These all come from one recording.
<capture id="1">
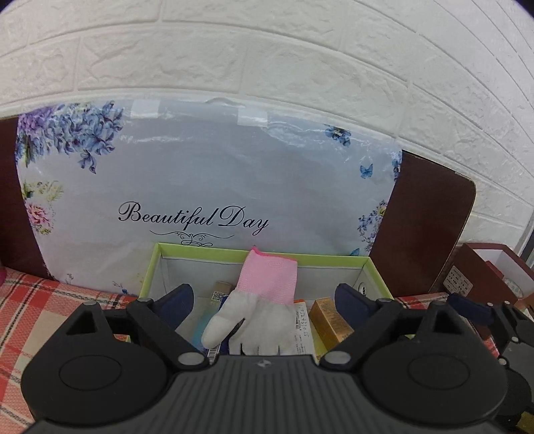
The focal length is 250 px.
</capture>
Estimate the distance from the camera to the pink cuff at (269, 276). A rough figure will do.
28 cm from the camera.
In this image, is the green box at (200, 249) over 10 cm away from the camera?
Yes.
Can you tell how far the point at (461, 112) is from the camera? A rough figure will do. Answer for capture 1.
Maybe 26 cm.
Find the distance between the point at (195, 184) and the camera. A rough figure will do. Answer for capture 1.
Maybe 25 cm.
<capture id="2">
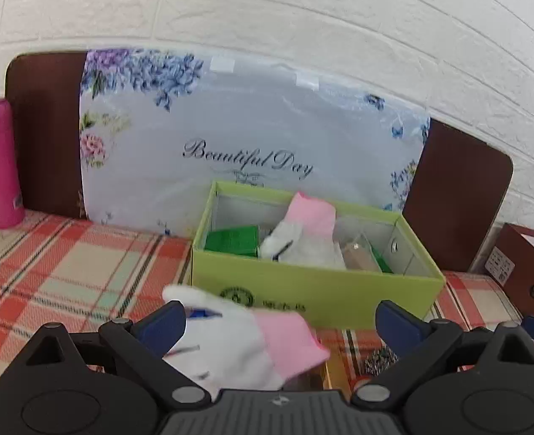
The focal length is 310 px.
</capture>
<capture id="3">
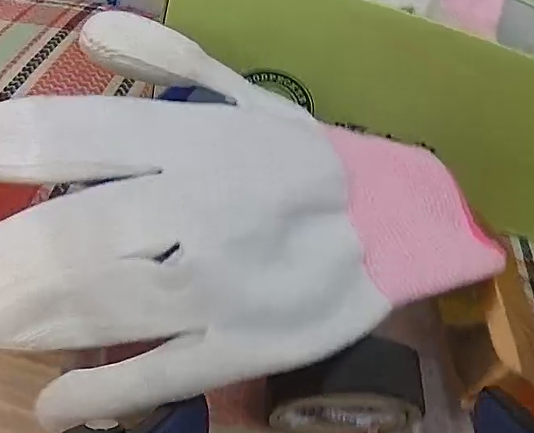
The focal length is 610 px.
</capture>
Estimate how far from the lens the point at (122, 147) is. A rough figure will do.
The camera is 16 cm from the point at (122, 147).
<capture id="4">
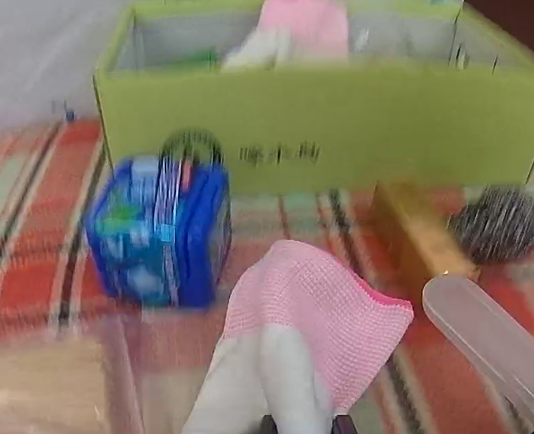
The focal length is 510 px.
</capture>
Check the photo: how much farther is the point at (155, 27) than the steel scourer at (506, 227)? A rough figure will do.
Roughly 13 cm farther from the camera.
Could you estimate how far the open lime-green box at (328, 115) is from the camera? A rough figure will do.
I'd estimate 28 cm.
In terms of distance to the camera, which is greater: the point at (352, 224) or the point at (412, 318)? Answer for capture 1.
My answer is the point at (352, 224).
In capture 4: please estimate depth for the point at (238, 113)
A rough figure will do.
It's 28 cm away.
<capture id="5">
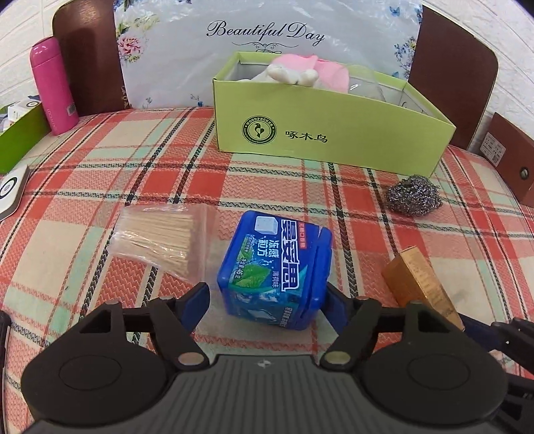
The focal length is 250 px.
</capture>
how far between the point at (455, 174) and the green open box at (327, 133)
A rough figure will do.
roughly 24 cm
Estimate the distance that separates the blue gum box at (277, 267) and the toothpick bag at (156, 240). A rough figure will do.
Straight line: 10 cm.
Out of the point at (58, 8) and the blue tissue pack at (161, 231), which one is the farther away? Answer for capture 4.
Probably the point at (58, 8).
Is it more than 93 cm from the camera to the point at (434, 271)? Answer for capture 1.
No.
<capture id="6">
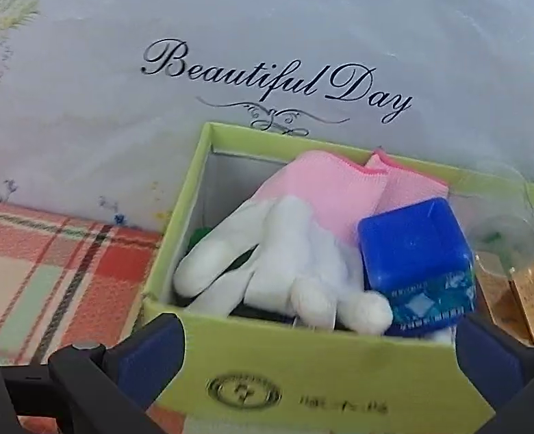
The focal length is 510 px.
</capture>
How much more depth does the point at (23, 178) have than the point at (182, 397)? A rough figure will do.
Estimated 12 cm.
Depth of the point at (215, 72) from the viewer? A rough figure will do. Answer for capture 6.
Roughly 31 cm from the viewpoint.
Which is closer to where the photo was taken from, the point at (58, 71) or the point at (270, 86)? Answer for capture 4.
That would be the point at (270, 86).
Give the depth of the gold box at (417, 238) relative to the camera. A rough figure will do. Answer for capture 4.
Around 24 cm.
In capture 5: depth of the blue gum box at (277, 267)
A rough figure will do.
It's 12 cm away.
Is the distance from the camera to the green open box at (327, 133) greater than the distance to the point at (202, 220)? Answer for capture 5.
Yes.
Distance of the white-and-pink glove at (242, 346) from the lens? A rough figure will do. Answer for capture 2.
The white-and-pink glove at (242, 346) sits about 24 cm away.
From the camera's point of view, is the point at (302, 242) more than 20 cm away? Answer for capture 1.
Yes.
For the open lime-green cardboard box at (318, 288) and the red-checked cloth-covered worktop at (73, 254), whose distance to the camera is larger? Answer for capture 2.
The farther one is the red-checked cloth-covered worktop.
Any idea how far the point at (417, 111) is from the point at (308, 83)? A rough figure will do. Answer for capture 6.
approx 7 cm
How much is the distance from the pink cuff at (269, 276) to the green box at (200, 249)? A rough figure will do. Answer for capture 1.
Straight line: 9 cm.
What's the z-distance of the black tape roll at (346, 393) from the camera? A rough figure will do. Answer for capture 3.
Somewhere near 16 cm.
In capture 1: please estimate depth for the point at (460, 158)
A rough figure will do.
Roughly 30 cm.
